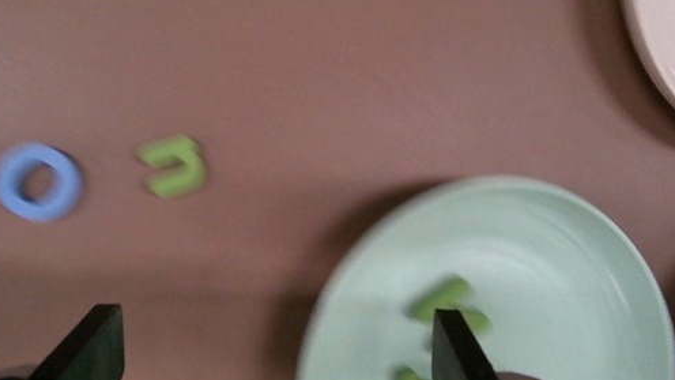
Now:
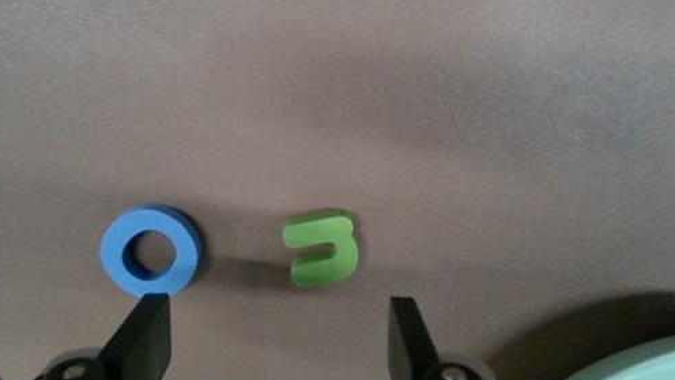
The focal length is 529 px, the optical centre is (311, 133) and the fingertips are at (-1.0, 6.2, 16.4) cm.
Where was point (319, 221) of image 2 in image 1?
[170, 143]
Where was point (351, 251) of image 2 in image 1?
[200, 166]
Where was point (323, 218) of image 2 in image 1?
[173, 141]
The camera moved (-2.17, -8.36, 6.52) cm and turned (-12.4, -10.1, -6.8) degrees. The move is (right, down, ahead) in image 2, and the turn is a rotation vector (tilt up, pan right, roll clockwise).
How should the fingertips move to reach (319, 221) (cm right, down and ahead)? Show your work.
In image 1: (170, 143)
Lens distortion: small
Corrected for the turn = (170, 143) rotated by (12.4, 10.1, 6.8) degrees = (271, 17)
Shift in y = 17 − 221 = -204 px
Pixels from centre = 17 − 133 = -116 px
Depth = (focal length × move down − pixels from centre × move ahead) / shift = (529 × (-8.36) − (-116) × 6.52) / (-204) = (-4422.44 − (-756.32)) / (-204) = -3666.12 / (-204) = 18.0 cm
Right of the camera = (x − centre x) × depth / focal length = (319 − 311) × 18.0 / 529 = 0.3 cm
Down from the camera = (y − centre y) × depth / focal length = (221 − 133) × 18.0 / 529 = 3.0 cm
From the fingertips = (right, down, depth) − fingertips = (0.3, 3.0, 18.0) − (-1.0, 6.2, 16.4) = (1.3, -3.2, 1.6) cm
Between the fingers? no
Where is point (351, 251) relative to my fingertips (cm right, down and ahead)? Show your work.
In image 1: (200, 166)
Lens distortion: small
Corrected for the turn = (200, 166) rotated by (12.4, 10.1, 6.8) degrees = (298, 43)
Shift in y = 43 − 251 = -208 px
Pixels from centre = 43 − 133 = -90 px
Depth = (focal length × move down − pixels from centre × move ahead) / shift = (529 × (-8.36) − (-90) × 6.52) / (-208) = (-4422.44 − (-586.8)) / (-208) = -3835.64 / (-208) = 18.4 cm
Right of the camera = (x − centre x) × depth / focal length = (351 − 311) × 18.4 / 529 = 1.4 cm
Down from the camera = (y − centre y) × depth / focal length = (251 − 133) × 18.4 / 529 = 4.1 cm
From the fingertips = (right, down, depth) − fingertips = (1.4, 4.1, 18.4) − (-1.0, 6.2, 16.4) = (2.4, -2.1, 2.0) cm
Between the fingers? no
